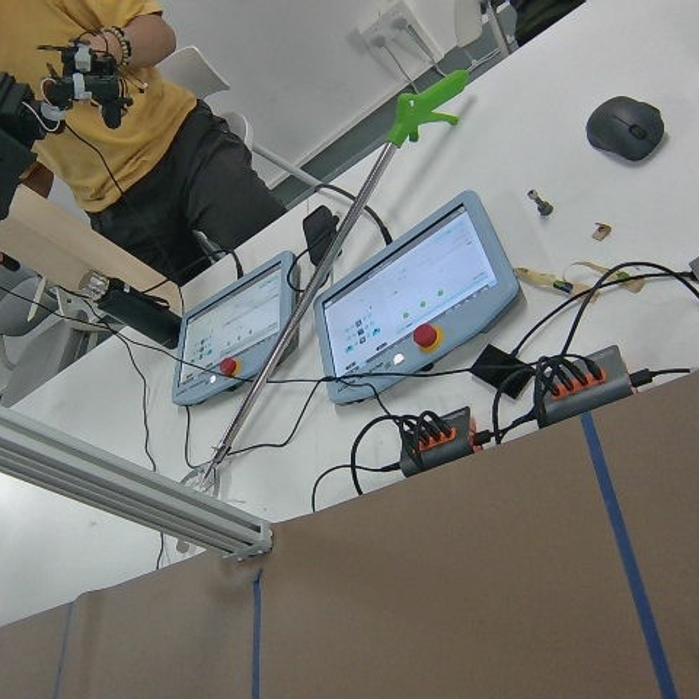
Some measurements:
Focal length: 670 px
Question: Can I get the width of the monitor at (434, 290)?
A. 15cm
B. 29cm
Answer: B. 29cm

